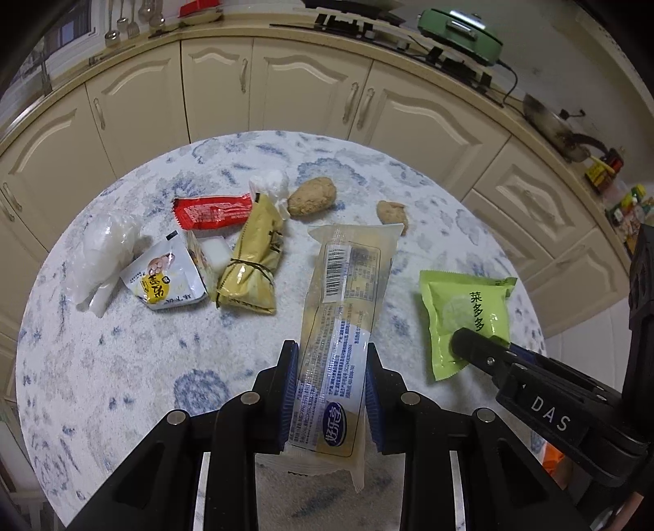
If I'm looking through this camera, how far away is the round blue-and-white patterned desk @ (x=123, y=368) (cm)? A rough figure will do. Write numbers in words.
Thirteen centimetres.
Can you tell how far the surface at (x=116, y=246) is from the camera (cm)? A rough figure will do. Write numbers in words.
Thirteen centimetres.
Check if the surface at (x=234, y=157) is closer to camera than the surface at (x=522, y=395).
No.
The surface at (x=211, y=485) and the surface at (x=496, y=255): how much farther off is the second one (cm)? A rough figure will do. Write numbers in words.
Twenty-two centimetres.
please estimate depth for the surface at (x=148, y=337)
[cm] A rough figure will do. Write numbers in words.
Fourteen centimetres.
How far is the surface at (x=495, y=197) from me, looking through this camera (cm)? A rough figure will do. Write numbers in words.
Sixty centimetres.
